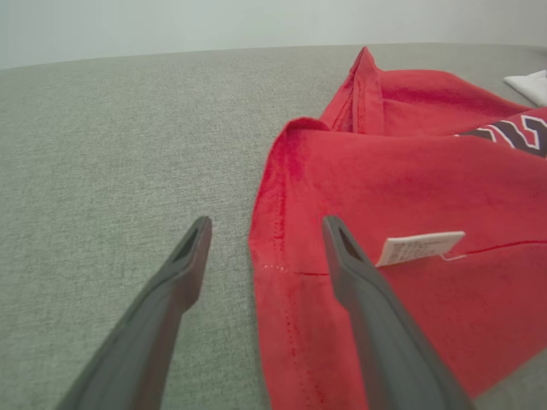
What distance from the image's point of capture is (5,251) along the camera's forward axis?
0.132m

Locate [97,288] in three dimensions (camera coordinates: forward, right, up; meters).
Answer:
(0.124, -0.082, -0.039)

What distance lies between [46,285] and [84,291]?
0.063 ft

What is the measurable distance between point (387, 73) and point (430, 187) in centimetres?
13.8

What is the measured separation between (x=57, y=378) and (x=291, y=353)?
0.095 m

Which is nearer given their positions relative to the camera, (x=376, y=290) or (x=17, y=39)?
(x=376, y=290)

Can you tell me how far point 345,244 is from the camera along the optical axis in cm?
9.3

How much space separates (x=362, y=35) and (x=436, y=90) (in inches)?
16.71

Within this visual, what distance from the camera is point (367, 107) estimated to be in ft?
0.633

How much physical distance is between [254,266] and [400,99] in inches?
7.52

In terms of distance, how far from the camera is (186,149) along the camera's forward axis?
0.185 metres

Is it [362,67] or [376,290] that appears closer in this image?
[376,290]

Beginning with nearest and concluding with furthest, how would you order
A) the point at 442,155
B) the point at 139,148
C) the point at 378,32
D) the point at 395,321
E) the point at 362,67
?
the point at 395,321
the point at 442,155
the point at 139,148
the point at 362,67
the point at 378,32

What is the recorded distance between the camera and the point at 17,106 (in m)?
0.228

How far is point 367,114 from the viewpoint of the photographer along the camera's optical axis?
0.189m

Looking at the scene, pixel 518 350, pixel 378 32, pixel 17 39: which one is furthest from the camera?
pixel 378 32

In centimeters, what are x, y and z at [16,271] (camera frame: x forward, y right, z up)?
(12.6, -12.6, -3.2)

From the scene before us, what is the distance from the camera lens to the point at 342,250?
0.289ft

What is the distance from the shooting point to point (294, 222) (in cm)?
14.4

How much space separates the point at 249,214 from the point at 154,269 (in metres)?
0.057

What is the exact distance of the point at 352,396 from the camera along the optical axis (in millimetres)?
97

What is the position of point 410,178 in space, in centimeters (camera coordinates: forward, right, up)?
(14.1, 6.9, 1.3)

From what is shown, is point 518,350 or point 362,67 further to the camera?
point 362,67
